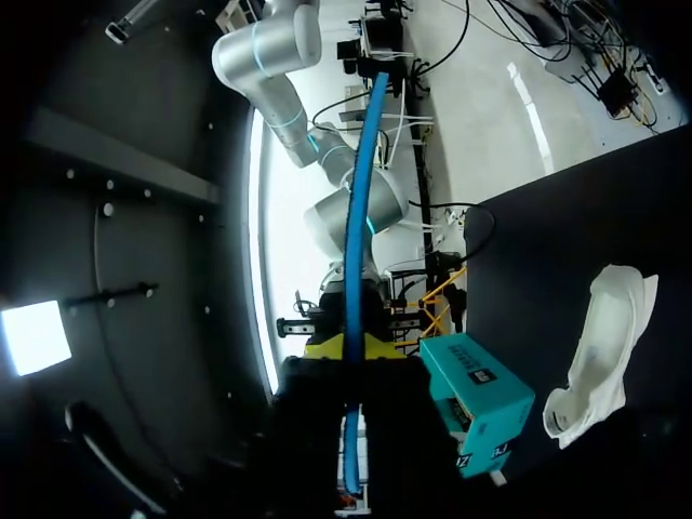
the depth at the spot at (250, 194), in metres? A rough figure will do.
Roughly 2.81 metres from the viewpoint.
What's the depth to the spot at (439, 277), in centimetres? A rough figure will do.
Its depth is about 264 centimetres.
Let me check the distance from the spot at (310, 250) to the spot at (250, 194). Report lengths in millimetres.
About 1154 millimetres.
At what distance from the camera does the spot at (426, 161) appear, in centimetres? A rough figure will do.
Roughly 295 centimetres from the viewpoint.
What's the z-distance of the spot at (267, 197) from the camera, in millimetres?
Looks like 3052 millimetres.
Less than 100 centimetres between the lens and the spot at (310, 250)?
No.
